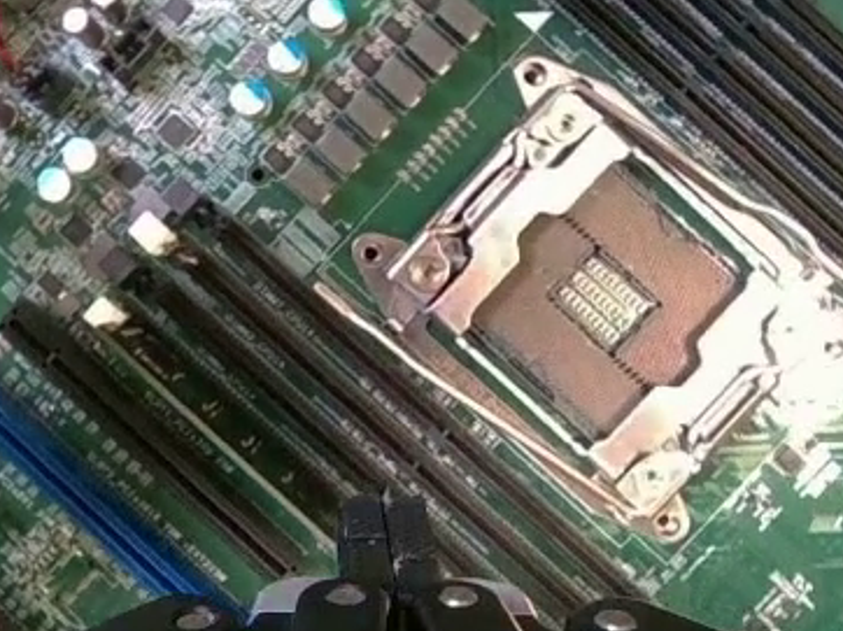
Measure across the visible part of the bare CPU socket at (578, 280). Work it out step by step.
Real size ≈ 8.2 cm
Edges: (457, 191), (750, 406)
Apparent size = √((750 - 457)² + (406 - 191)²) = 363 px
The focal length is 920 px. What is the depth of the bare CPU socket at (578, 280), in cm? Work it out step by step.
Distance = focal length × real size / apparent size = 920 × 8.2 / 363 = 20.8 cm
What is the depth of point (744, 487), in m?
0.211
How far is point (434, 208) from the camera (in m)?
0.214
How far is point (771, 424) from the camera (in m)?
0.210
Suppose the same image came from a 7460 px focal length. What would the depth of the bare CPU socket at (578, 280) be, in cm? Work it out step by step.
Distance = focal length × real size / apparent size = 7460 × 8.2 / 363 = 168.5 cm
